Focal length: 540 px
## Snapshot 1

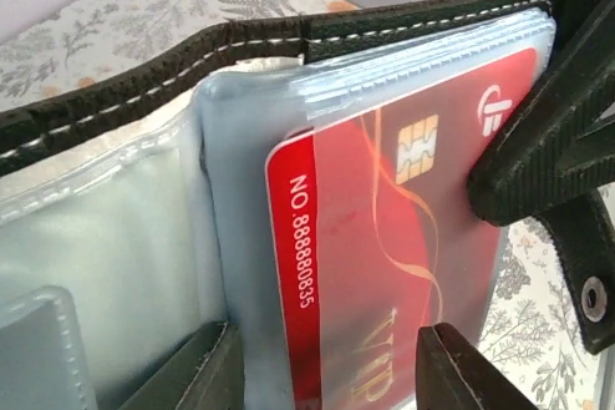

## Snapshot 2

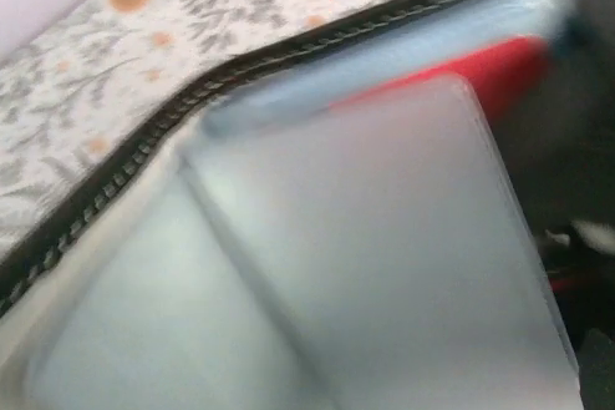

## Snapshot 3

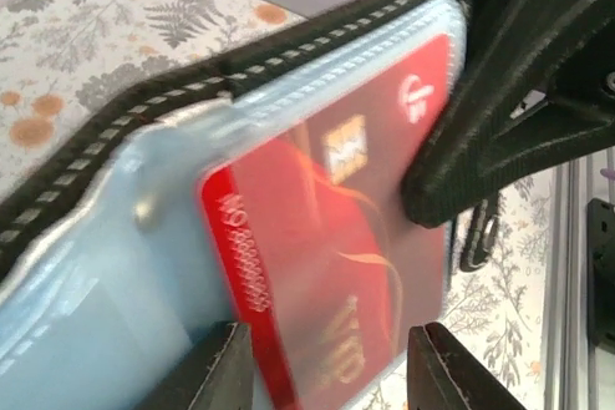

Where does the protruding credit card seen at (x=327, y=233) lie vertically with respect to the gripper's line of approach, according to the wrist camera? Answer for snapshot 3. 21 millimetres up
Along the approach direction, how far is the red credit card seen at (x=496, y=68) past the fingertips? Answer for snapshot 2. ~14 millimetres
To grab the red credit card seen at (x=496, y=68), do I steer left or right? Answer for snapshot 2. right
